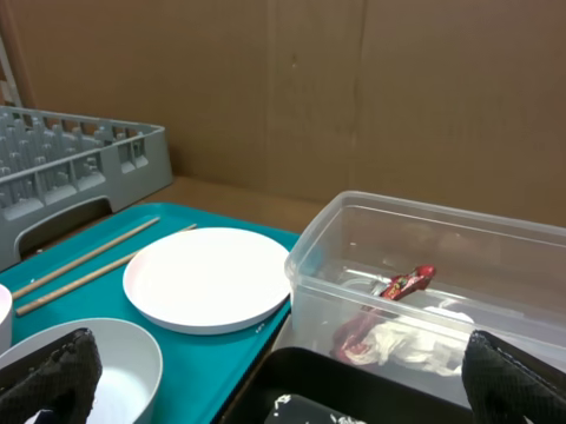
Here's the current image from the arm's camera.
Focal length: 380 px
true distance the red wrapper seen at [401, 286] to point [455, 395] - 11.3 cm.
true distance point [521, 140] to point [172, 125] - 57.0 cm.
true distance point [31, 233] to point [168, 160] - 27.7 cm.
